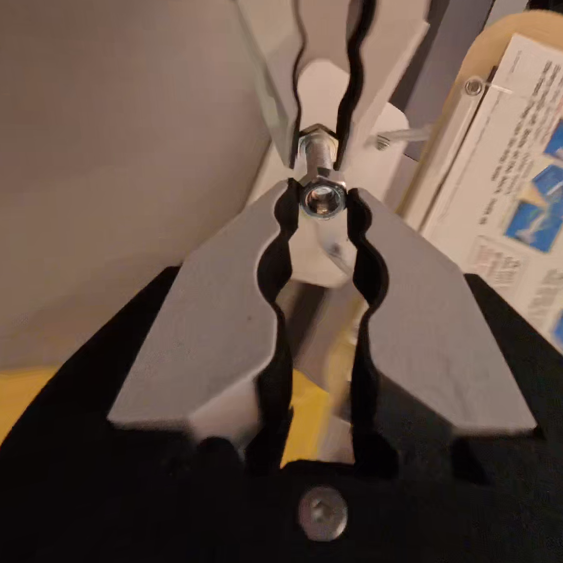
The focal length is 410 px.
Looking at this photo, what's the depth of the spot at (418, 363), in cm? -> Roughly 7.4 centimetres.
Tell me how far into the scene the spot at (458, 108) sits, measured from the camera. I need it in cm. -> Roughly 26.0 centimetres.
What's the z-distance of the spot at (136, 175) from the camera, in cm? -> Roughly 35.1 centimetres.
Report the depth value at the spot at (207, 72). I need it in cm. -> Roughly 34.1 centimetres.
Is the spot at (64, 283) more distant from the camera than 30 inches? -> No.
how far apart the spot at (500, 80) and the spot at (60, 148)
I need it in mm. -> Roughly 330 millimetres.
